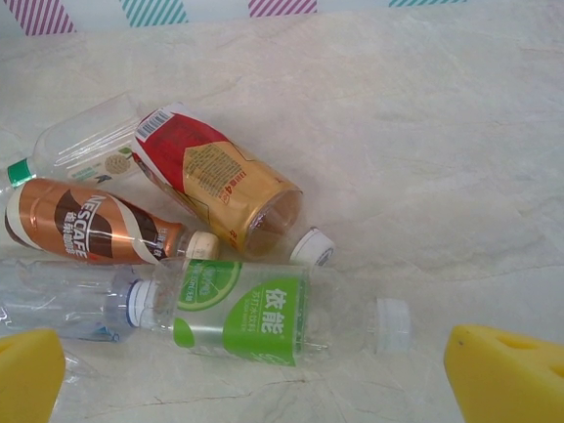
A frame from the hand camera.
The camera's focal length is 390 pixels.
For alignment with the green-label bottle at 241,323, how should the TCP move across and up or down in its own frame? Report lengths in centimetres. 0.5 to the left, 8.7 down
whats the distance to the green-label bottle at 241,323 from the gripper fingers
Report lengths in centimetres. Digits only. 13.2
